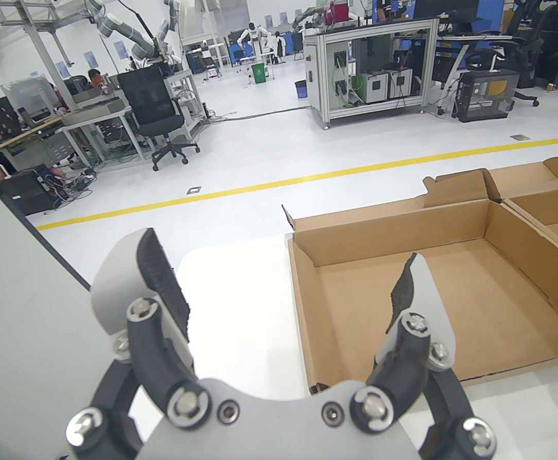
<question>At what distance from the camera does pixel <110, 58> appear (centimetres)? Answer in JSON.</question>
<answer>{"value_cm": 362.4}</answer>
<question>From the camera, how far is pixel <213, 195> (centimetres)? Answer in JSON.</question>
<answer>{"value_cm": 219.0}</answer>
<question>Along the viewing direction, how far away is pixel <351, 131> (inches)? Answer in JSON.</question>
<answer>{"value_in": 108.2}</answer>
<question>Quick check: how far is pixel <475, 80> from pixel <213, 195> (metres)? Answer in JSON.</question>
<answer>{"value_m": 2.771}</answer>
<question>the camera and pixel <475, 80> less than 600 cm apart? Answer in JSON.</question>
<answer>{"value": true}</answer>
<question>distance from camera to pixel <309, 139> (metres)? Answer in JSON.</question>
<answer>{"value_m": 2.786}</answer>
